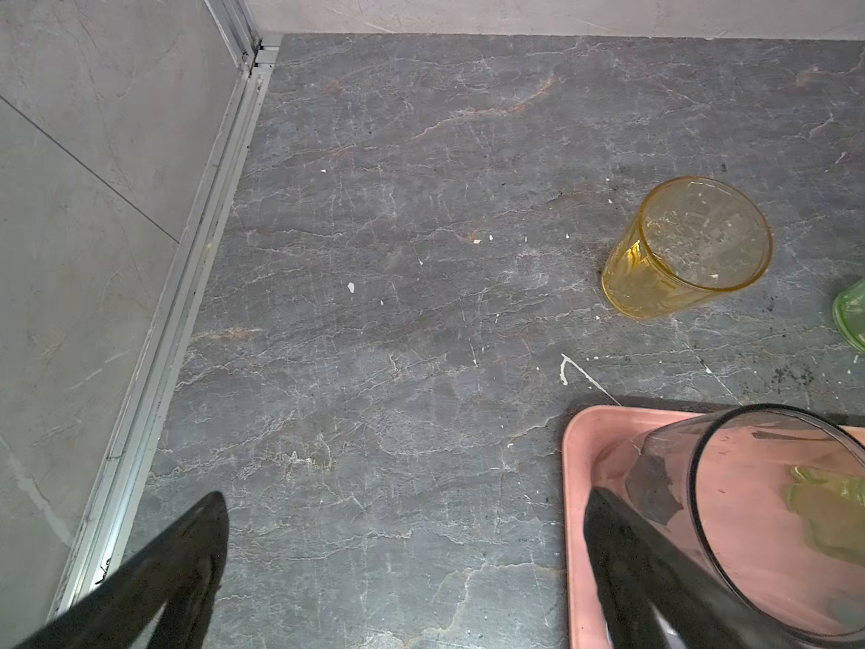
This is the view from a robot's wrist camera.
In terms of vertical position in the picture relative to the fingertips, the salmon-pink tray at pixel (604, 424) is further up.
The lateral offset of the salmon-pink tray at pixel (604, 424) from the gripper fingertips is 16 centimetres right.
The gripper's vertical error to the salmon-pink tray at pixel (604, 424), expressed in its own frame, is 12 centimetres down.
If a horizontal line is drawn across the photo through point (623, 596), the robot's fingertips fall above it.
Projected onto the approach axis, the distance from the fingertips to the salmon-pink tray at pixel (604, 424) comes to 16 centimetres.
